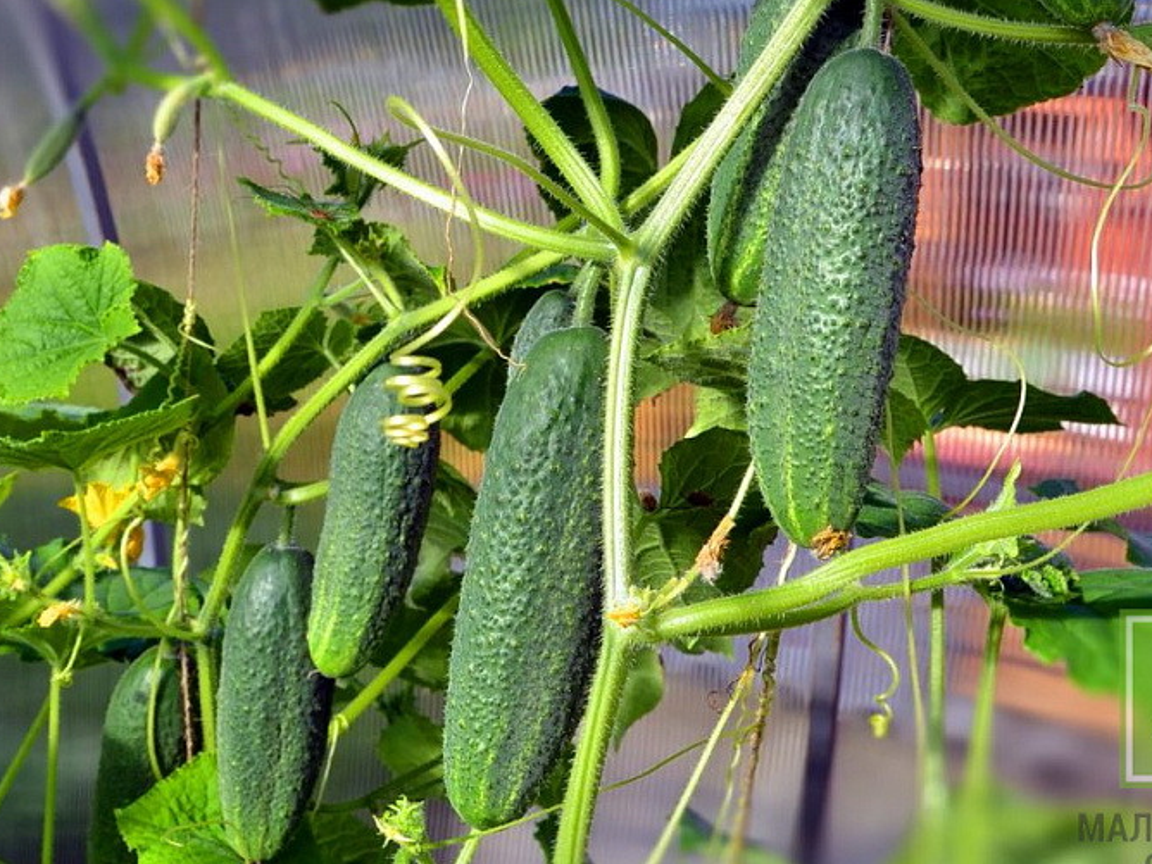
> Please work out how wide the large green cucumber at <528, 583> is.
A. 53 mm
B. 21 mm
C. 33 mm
C.
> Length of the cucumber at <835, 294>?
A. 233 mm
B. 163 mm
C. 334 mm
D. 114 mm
D.
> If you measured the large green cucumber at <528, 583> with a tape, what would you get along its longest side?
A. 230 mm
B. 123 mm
B.
